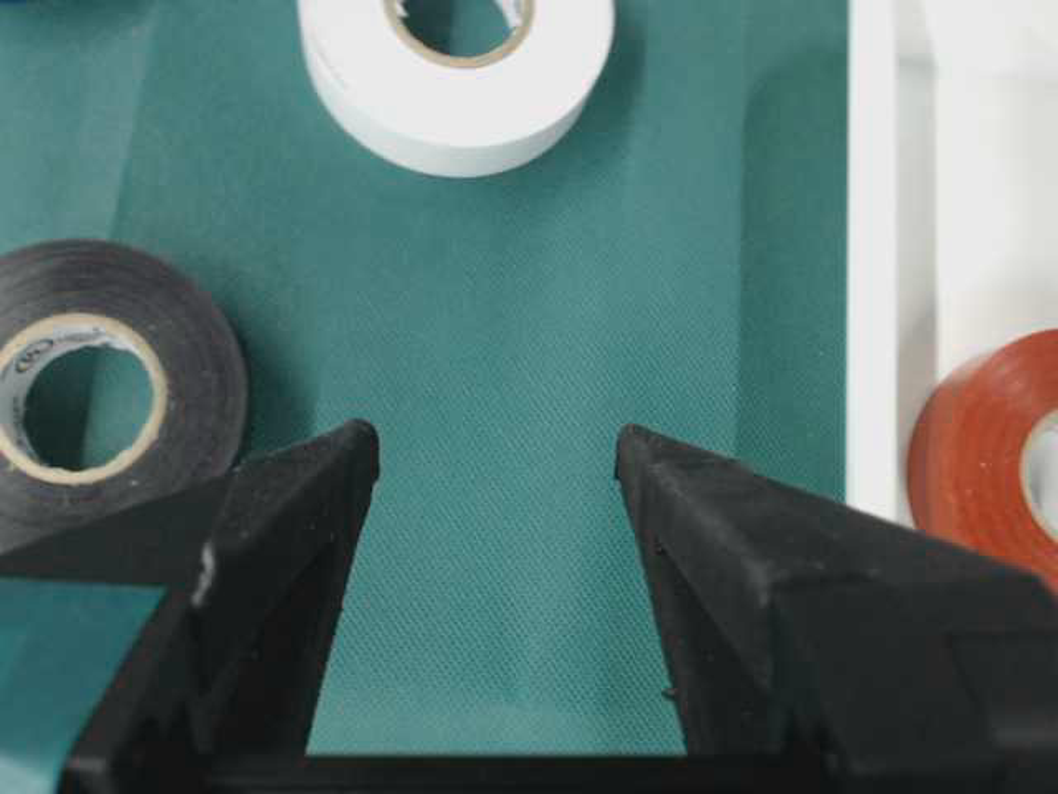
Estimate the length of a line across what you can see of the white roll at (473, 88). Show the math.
Real size ~ 6.6 cm
Endpoints: (316, 88), (590, 88)
Size in pixels = 590 - 316 = 274 px
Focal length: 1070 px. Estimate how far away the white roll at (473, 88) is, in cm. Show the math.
Depth = focal length * real size / size in pixels = 1070 * 6.6 / 274 = 25.8 cm
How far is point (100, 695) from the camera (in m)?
0.077
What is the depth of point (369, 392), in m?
0.254
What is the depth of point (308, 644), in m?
0.125
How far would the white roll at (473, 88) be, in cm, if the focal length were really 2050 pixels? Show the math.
Depth = focal length * real size / size in pixels = 2050 * 6.6 / 274 = 49.4 cm
